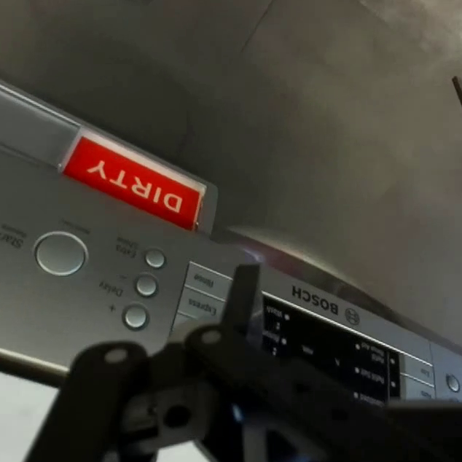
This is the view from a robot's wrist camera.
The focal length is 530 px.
Question: Work out how far the red DIRTY tag is from the camera's viewpoint.
A: 2.578 m B: 1.270 m C: 0.308 m D: 0.625 m
Answer: C

Question: To grasp the large round Start button, what opening width is needed?
A: 0.022 m B: 0.098 m C: 0.037 m D: 0.060 m
Answer: A

Question: Please tell me the depth of the display as seen from the camera.
A: 0.445 m B: 0.315 m
Answer: B

